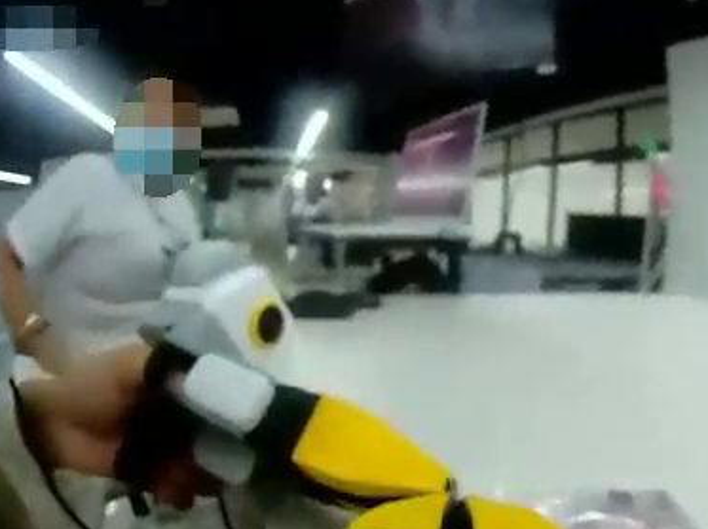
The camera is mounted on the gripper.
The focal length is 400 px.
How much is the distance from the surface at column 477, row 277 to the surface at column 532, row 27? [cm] 221.2
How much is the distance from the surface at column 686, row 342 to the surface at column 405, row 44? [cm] 82.5
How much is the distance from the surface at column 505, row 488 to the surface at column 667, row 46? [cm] 360.5
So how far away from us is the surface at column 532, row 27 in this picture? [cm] 59.0
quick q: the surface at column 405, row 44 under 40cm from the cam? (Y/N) N.
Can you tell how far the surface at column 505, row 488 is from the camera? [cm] 17.9
